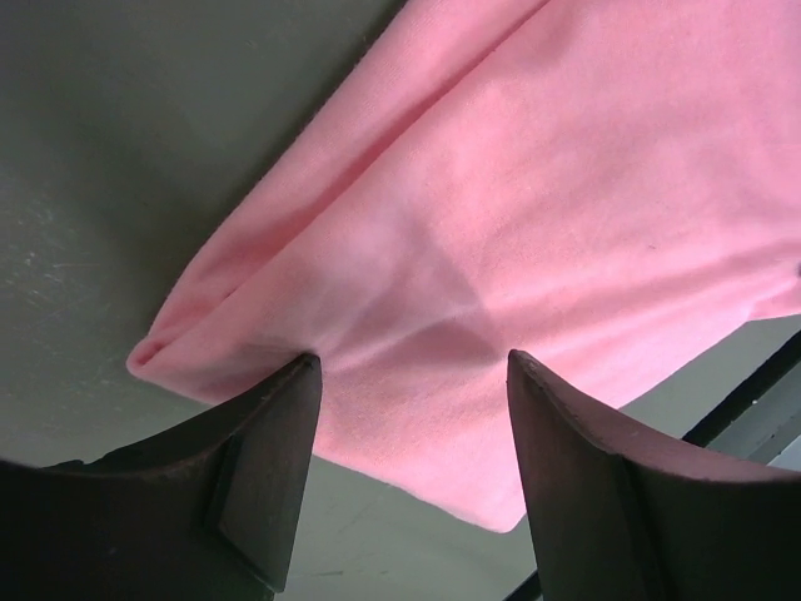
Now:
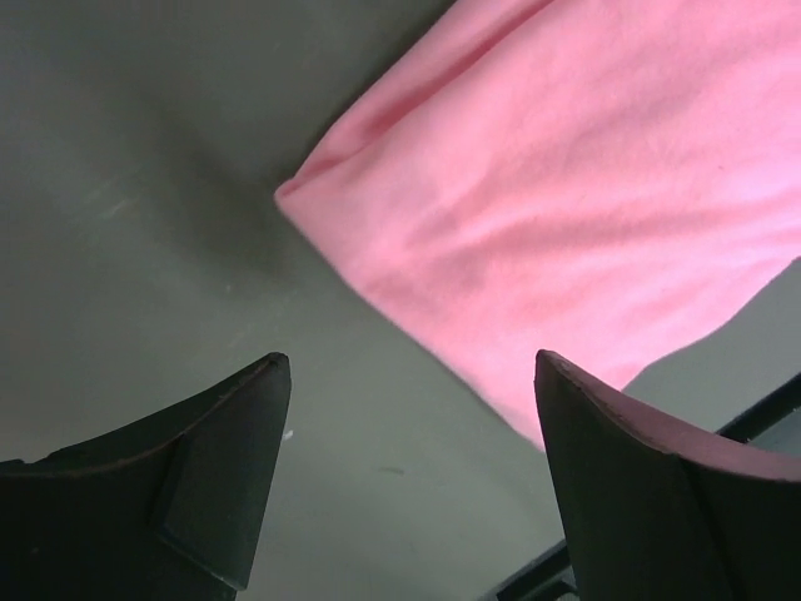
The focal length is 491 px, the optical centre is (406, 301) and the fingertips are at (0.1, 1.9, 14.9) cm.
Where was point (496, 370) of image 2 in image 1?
[430, 480]
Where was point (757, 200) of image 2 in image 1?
[690, 269]
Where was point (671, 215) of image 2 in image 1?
[603, 299]
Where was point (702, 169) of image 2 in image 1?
[632, 251]
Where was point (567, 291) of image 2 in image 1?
[498, 390]
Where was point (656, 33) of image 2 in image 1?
[570, 116]
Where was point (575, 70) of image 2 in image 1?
[481, 167]
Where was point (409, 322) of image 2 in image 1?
[325, 445]
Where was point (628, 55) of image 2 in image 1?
[542, 143]
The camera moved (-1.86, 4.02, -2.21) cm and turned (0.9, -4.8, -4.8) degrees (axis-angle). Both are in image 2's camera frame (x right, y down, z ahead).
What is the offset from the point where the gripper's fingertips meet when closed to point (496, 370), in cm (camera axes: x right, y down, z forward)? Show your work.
Match in image 1: (430, 480)
Lens distortion: small
Without the rotation = (430, 480) rotated by (-0.9, 4.8, 4.8) degrees = (456, 493)
Parallax in y = 493 - 370 = 123 px
Pixels from centre = 493 - 301 = 192 px
Depth = (focal length * move down - pixels from centre * move ahead) / parallax = (491 * 4.02 - 192 * (-2.21)) / 123 = (1973.82 - (-424.32)) / 123 = 2398.14 / 123 = 19.5 cm
Right of the camera = (x - centre x) * depth / focal length = (496 - 406) * 19.5 / 491 = 3.6 cm
Down from the camera = (y - centre y) * depth / focal length = (370 - 301) * 19.5 / 491 = 2.7 cm
Offset = (right, down, depth) - fingertips = (3.6, 2.7, 19.5) - (0.1, 1.9, 14.9) = (3.5, 0.8, 4.6) cm
Between the fingers? no
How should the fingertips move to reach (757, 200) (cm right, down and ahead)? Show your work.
Match in image 1: (690, 269)
Lens distortion: small
Without the rotation = (690, 269) rotated by (-0.9, 4.8, 4.8) degrees = (749, 302)
Parallax in y = 302 - 200 = 102 px
Pixels from centre = 302 - 301 = 1 px
Depth = (focal length * move down - pixels from centre * move ahead) / parallax = (491 * 4.02 - 1 * (-2.21)) / 102 = (1973.82 - (-2.21)) / 102 = 1976.03 / 102 = 19.4 cm
Right of the camera ~ 14.1 cm
Down from the camera ~ -4.0 cm
Offset = (right, down, depth) - fingertips = (14.1, -4.0, 19.4) - (0.1, 1.9, 14.9) = (14.0, -5.9, 4.5) cm
Between the fingers? no
